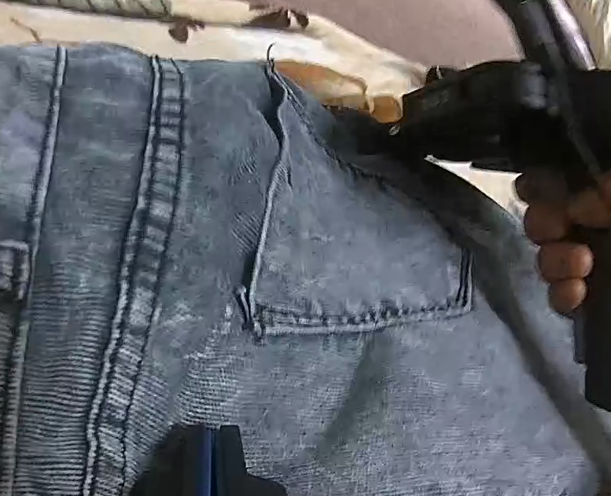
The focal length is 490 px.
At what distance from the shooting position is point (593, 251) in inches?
6.92

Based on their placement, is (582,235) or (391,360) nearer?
(391,360)

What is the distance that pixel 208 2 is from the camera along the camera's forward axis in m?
0.35

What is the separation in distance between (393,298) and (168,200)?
0.09m

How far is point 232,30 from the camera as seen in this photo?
350 millimetres

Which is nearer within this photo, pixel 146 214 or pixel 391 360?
pixel 146 214

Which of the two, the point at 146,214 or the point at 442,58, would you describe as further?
the point at 442,58

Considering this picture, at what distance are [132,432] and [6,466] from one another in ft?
0.10

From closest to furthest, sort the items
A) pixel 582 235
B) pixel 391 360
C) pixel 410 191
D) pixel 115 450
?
pixel 115 450 → pixel 391 360 → pixel 582 235 → pixel 410 191

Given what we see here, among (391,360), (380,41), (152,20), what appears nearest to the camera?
(391,360)

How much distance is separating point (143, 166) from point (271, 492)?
95 mm

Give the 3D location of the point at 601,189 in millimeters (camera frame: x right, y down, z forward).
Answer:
(122, -27, 170)

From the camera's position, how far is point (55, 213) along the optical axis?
0.11 meters

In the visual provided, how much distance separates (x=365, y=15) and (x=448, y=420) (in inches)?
16.36

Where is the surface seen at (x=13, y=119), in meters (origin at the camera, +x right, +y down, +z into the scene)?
(-0.083, -0.041, 0.119)

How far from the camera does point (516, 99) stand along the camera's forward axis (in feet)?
0.53

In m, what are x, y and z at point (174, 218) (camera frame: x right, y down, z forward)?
(-0.036, -0.008, 0.131)

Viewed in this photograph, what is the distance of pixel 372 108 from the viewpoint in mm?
347

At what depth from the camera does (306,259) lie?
15.8 centimetres

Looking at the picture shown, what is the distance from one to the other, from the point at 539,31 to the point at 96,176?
0.595 ft

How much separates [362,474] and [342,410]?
0.02 meters

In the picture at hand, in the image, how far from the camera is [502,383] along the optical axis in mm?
181

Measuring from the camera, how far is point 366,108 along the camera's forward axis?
0.34 m
